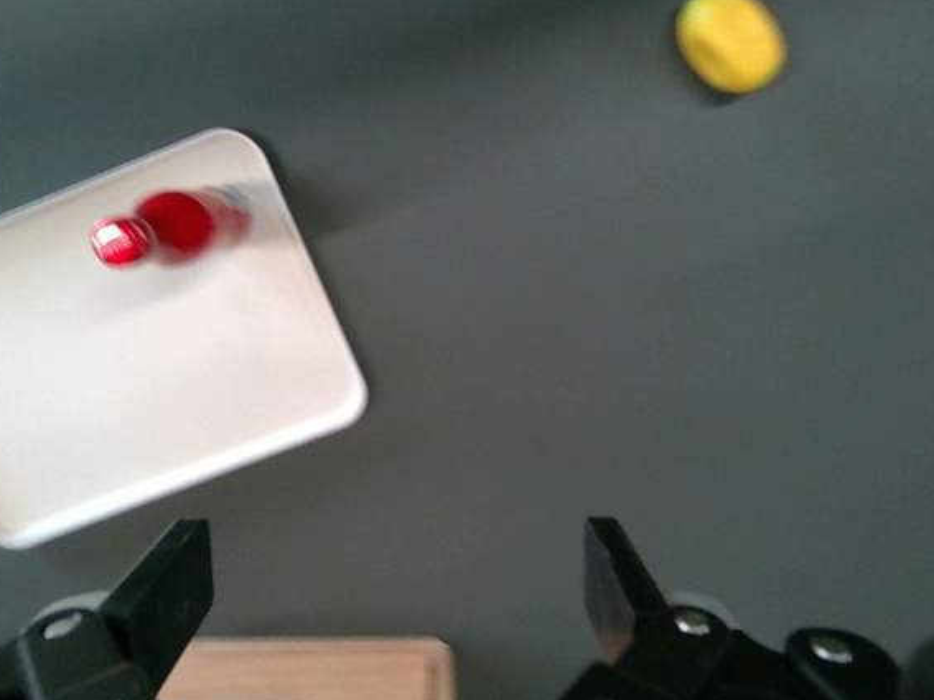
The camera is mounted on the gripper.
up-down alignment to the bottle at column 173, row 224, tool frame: up 7.6cm
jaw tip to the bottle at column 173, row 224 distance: 28.3cm
